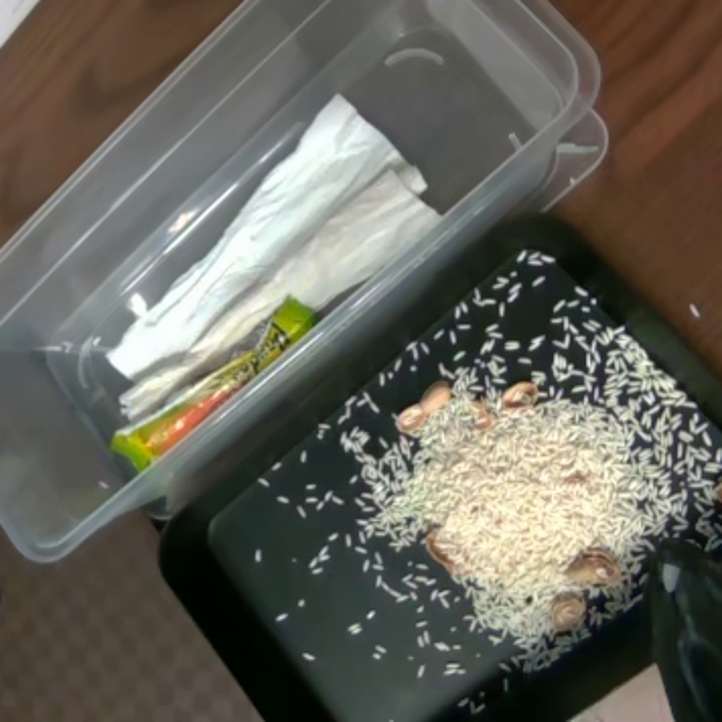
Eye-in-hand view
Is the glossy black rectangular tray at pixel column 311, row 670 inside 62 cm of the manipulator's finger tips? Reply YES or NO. YES.
